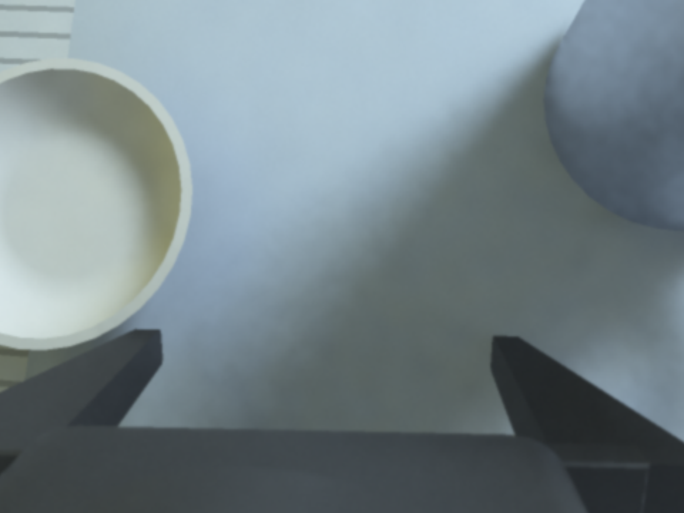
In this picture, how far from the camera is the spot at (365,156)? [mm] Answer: 172 mm
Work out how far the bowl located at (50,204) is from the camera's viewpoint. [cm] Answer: 17.7 cm
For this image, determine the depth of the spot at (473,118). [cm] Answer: 16.9 cm
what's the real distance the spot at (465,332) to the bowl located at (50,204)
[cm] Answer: 12.6 cm
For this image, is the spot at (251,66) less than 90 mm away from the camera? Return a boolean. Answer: false
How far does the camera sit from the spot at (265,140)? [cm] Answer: 17.6 cm
